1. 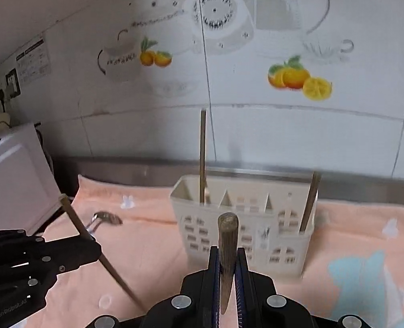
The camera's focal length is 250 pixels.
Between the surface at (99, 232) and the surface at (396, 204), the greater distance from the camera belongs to the surface at (99, 232).
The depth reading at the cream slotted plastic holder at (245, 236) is 30.6 centimeters.
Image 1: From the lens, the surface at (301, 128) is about 37.6 centimeters away.
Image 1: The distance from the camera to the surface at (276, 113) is 38.1 centimeters.
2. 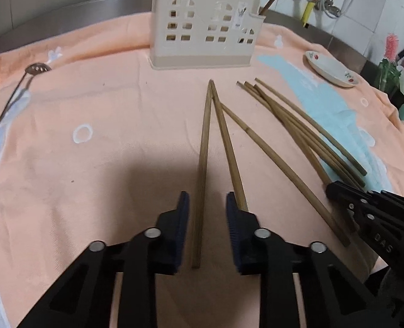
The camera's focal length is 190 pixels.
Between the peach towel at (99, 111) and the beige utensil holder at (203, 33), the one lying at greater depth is the beige utensil holder.
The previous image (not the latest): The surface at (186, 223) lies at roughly 34.0 centimeters from the camera.
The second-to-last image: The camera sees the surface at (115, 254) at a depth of 42.8 centimeters.
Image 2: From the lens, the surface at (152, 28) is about 22.2 centimeters away.
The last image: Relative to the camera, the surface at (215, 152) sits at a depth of 18.1 centimeters.
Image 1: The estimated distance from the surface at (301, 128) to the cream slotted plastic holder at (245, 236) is 19.9 centimeters.
